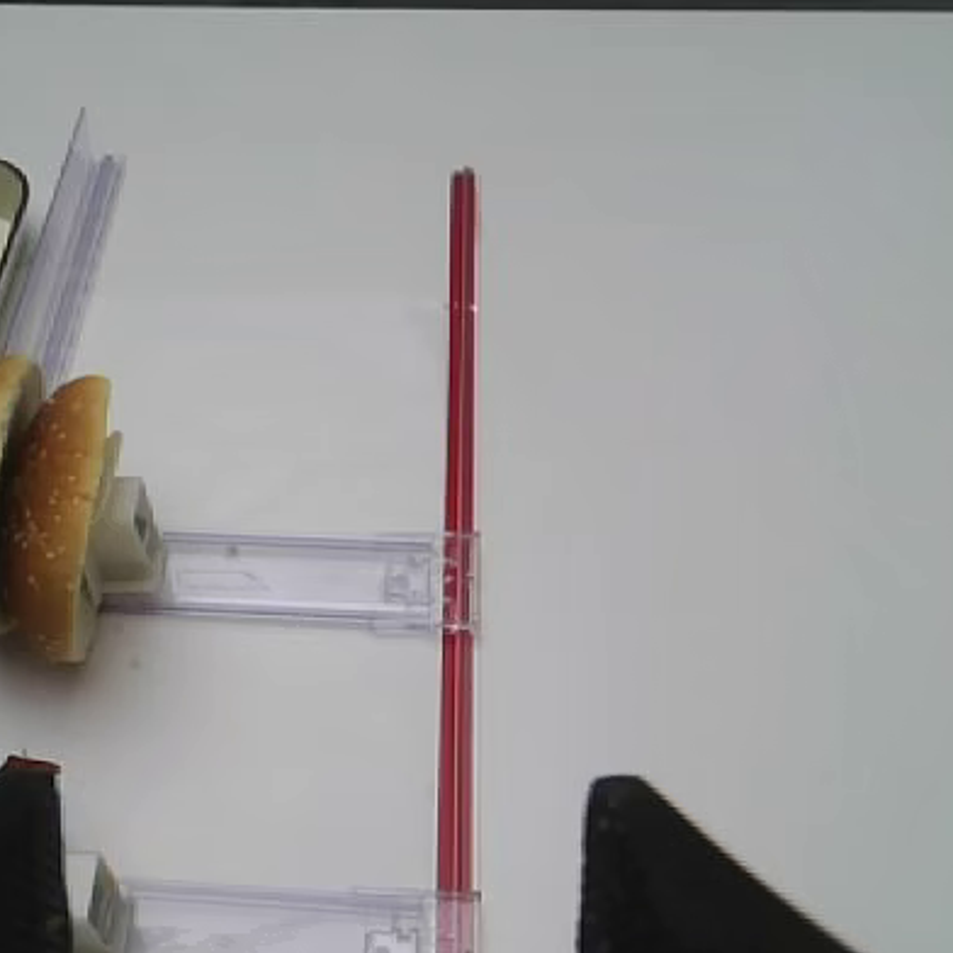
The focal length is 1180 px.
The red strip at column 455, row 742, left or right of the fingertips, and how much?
Right by 4.3 cm
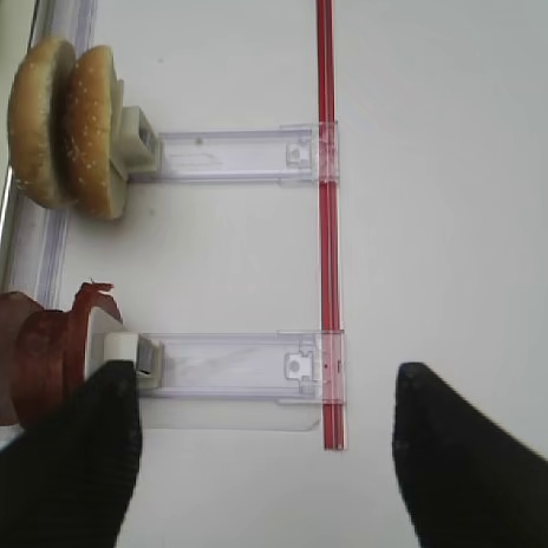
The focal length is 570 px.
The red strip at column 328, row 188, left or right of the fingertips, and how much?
Right by 3.8 cm
